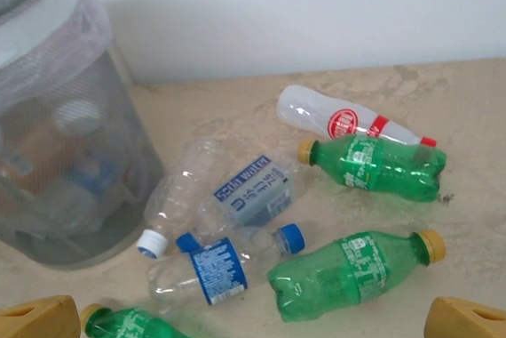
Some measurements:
To tap the red label @ (340, 118) on the edge farthest from the gripper, which edge should the gripper aim for, right or left as seen by the camera? Answer: right
From the camera's perspective, should a hand pushing the red label @ (340, 118) sideways toward the gripper start on its right or left side? Answer: right
